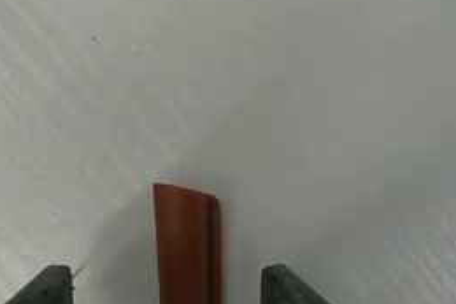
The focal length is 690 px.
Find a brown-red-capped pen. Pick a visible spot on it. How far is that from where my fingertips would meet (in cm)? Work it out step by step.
Where the fingertips would meet: pixel (165, 281), depth ≈ 15.0 cm
Brown-red-capped pen: pixel (188, 215), depth ≈ 14.8 cm
Ahead = object depth − fingertip depth = 14.8 − 15.0 = -0.2 cm
Right of the fingertips ≈ 0.5 cm
Down from the fingertips ≈ -1.4 cm
Total distance = √(ahead² + right² + down²) = √((-0.2)² + 0.5² + (-1.4)²) = 1.5 cm
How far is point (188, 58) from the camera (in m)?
0.152
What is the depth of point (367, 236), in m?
0.153
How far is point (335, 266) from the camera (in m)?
0.155
